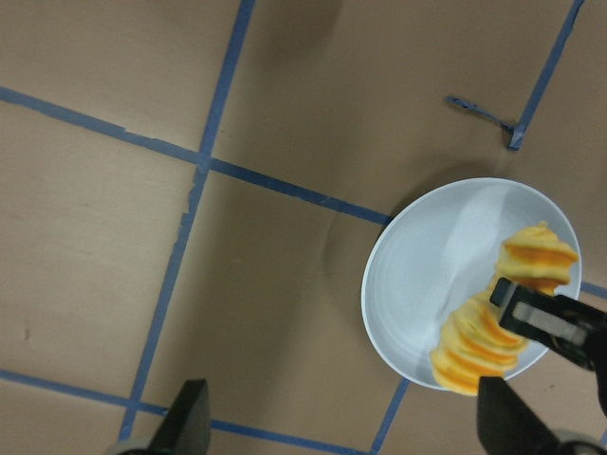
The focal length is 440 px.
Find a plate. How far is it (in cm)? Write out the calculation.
Pixel: (432, 258)
Edge pixels: (375, 347), (534, 190)
Size in the image = sqrt((534 - 375)**2 + (347 - 190)**2) = 223 px
Actual size ~ 20.4 cm
Depth = focal length * actual size / size in the image = 440 * 20.4 / 223 = 40.3 cm
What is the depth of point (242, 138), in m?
0.382
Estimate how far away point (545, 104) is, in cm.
39.4
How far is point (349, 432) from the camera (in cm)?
47.1
